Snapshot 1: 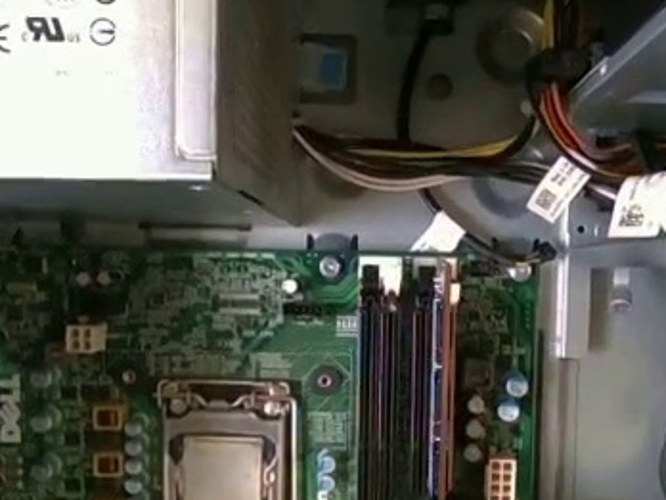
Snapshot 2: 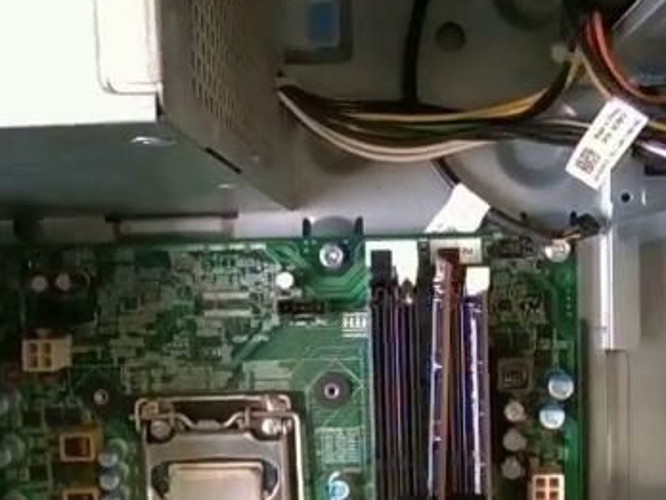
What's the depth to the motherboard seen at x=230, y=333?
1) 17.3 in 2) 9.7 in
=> 2)
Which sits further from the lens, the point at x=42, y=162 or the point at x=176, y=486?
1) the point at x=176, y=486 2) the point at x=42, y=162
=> 1)
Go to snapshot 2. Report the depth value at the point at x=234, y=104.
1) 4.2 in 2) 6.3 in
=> 2)
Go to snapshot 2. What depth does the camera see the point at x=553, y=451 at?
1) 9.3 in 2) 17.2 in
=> 1)
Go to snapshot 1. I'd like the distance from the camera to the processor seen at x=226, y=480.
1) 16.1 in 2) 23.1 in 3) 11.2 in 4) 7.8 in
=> 3)
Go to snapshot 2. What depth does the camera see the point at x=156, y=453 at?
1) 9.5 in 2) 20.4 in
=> 1)
